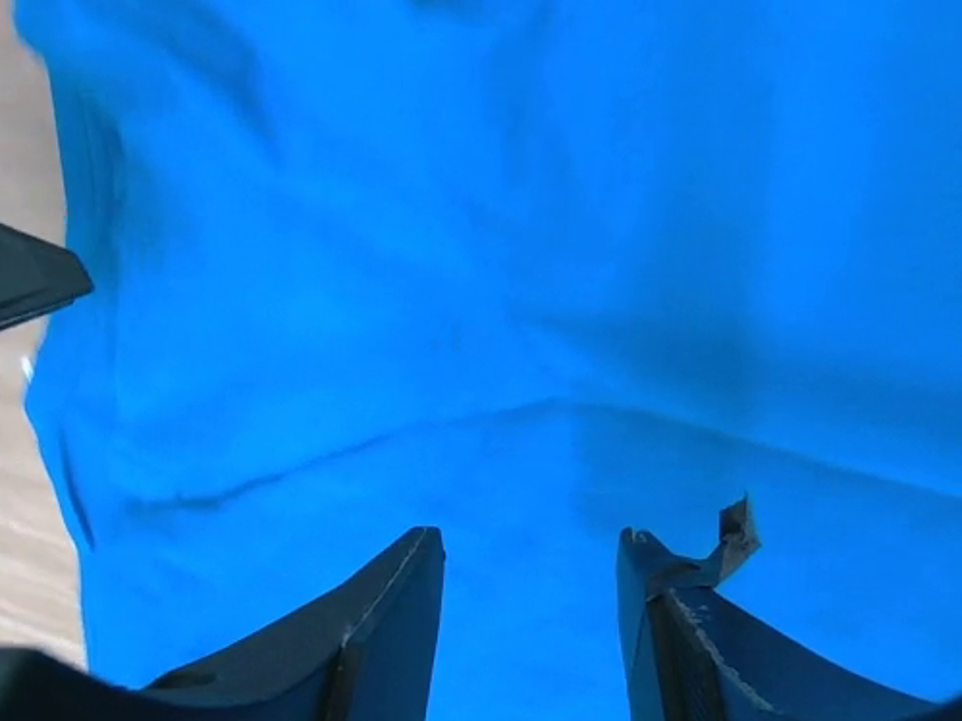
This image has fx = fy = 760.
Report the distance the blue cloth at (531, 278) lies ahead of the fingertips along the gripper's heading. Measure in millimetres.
100 mm

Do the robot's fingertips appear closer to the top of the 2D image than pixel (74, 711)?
yes

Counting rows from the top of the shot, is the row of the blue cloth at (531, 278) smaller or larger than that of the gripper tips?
smaller

